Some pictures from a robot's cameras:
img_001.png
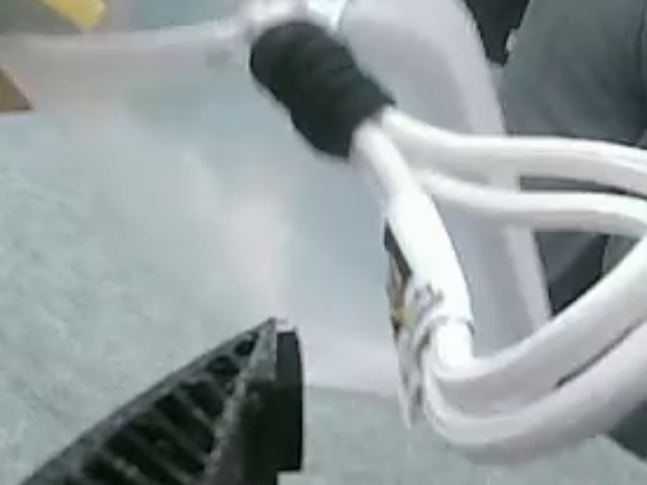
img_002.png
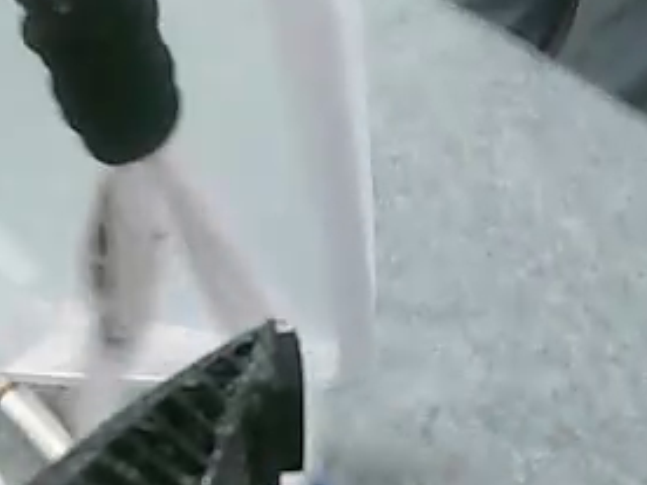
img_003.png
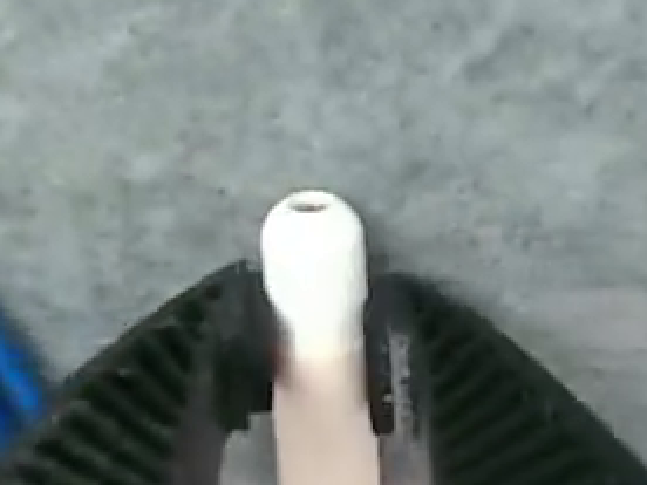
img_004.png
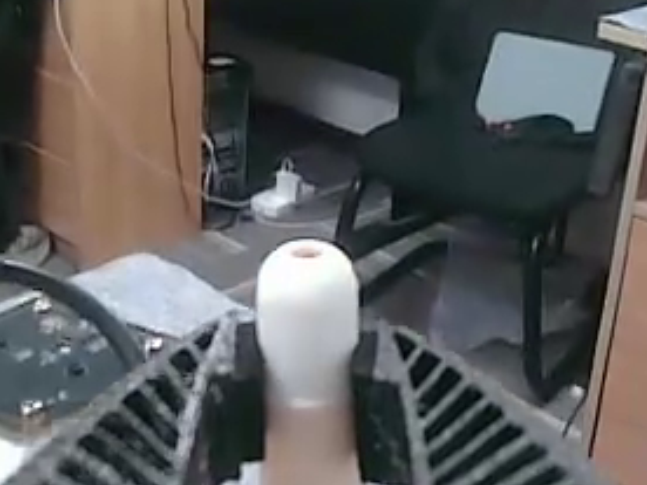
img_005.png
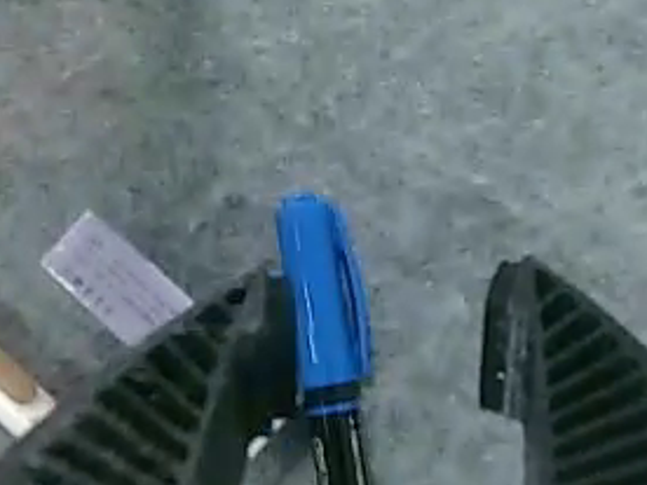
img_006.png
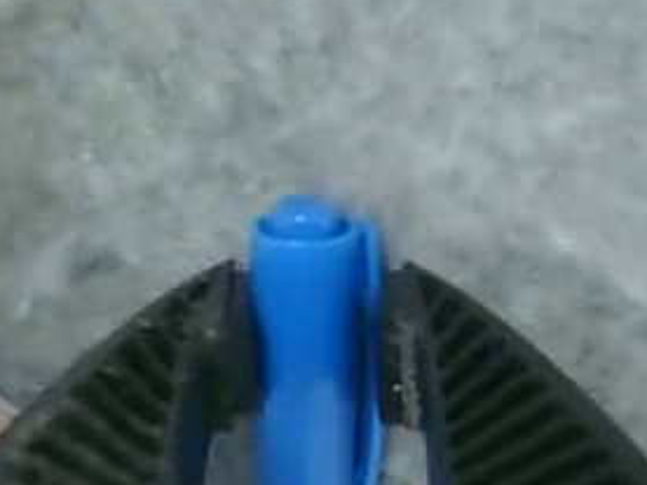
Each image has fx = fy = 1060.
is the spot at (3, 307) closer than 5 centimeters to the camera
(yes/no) No.
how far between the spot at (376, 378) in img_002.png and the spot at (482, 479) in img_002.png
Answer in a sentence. The spot at (376, 378) in img_002.png and the spot at (482, 479) in img_002.png sit about 5.2 centimeters from each other.
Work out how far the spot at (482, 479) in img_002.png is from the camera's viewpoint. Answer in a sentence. In camera coordinates, the spot at (482, 479) in img_002.png has a depth of 36.8 centimeters.
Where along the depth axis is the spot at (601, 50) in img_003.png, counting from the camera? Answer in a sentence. Relative to the camera, the spot at (601, 50) in img_003.png sits at a depth of 10.8 centimeters.
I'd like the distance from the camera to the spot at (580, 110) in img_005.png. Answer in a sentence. Measured from the camera, the spot at (580, 110) in img_005.png is 23.4 centimeters away.
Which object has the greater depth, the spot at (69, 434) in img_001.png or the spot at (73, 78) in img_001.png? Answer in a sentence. Between the spot at (69, 434) in img_001.png and the spot at (73, 78) in img_001.png, the greater distance from the camera belongs to the spot at (69, 434) in img_001.png.
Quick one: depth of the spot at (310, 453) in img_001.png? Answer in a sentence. Along the camera's viewing axis, the spot at (310, 453) in img_001.png is 57.4 centimeters out.
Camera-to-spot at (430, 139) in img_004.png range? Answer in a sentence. Seen from the camera, the spot at (430, 139) in img_004.png lies at a depth of 181.8 centimeters.
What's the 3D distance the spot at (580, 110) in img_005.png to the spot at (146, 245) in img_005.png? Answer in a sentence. Between the spot at (580, 110) in img_005.png and the spot at (146, 245) in img_005.png, the distance is 10.1 centimeters.
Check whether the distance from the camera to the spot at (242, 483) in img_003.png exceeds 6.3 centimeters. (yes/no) Yes.
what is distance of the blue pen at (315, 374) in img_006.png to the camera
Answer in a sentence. The camera is separated from the blue pen at (315, 374) in img_006.png by 11.6 centimeters.
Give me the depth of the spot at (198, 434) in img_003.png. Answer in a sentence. In camera coordinates, the spot at (198, 434) in img_003.png has a depth of 10.6 centimeters.
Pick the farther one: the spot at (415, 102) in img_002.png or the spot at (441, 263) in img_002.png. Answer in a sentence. Seen from the camera, of the spot at (415, 102) in img_002.png and the spot at (441, 263) in img_002.png the further one is the spot at (415, 102) in img_002.png.
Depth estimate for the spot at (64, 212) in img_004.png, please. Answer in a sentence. The spot at (64, 212) in img_004.png has a depth from the camera of 202.2 centimeters.
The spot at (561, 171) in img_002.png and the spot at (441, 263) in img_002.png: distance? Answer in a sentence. The spot at (561, 171) in img_002.png and the spot at (441, 263) in img_002.png sit about 10.2 centimeters from each other.
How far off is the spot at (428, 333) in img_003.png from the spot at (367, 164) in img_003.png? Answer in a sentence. The straight-line distance between the spot at (367, 164) in img_003.png and the spot at (428, 333) in img_003.png is 2.0 centimeters.
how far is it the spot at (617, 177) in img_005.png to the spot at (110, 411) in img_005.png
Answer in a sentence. The spot at (617, 177) in img_005.png and the spot at (110, 411) in img_005.png are 15.5 centimeters apart.
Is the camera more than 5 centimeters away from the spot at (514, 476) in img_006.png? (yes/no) Yes.
